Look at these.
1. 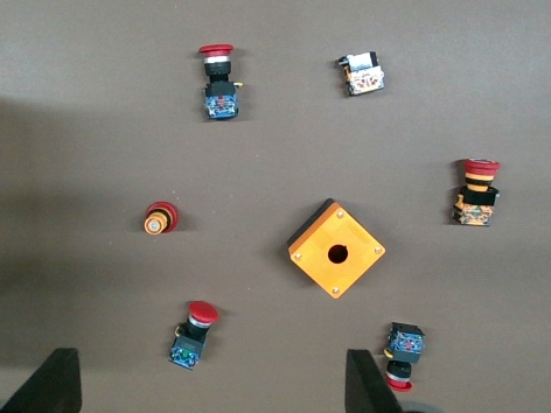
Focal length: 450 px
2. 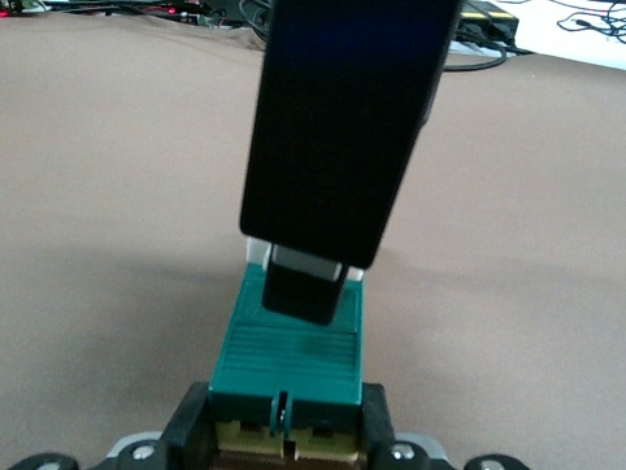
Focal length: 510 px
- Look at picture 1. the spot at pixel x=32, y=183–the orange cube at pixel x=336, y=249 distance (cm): 36.4
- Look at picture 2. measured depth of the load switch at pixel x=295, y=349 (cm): 15.2
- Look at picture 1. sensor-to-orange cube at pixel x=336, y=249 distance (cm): 49.6
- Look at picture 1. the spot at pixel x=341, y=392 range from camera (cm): 59.4
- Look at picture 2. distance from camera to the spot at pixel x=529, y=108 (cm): 43.3
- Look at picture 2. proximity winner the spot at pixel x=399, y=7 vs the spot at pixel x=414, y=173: spot at pixel x=399, y=7
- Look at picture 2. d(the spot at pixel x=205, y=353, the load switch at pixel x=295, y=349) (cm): 5.1
